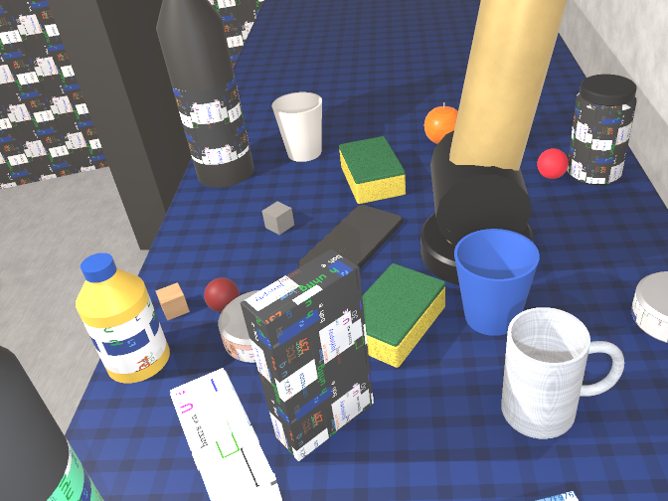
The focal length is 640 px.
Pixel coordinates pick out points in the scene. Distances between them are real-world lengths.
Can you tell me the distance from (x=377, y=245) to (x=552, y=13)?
13.80 inches

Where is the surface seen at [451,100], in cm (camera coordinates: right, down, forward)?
(21.1, -26.7, 113.3)

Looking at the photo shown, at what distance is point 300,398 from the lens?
0.546 metres

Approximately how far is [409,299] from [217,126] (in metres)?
0.409

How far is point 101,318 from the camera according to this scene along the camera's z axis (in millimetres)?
629

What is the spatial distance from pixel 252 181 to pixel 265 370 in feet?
1.639

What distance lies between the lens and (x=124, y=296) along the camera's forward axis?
63.5 cm

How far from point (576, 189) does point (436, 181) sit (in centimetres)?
27.6

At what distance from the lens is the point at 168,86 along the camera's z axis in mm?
2342

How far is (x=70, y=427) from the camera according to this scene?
0.649 m

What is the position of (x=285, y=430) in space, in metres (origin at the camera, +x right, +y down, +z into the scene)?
(-0.042, 0.160, 0.572)

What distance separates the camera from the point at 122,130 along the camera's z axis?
206.7 centimetres

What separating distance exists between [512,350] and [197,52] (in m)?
0.573

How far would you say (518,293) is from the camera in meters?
0.635

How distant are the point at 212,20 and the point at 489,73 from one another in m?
0.410

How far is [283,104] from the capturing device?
1.011 m

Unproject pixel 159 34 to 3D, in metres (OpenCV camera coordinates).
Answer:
(-0.228, -0.283, 0.855)

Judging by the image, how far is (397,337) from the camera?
0.643 metres
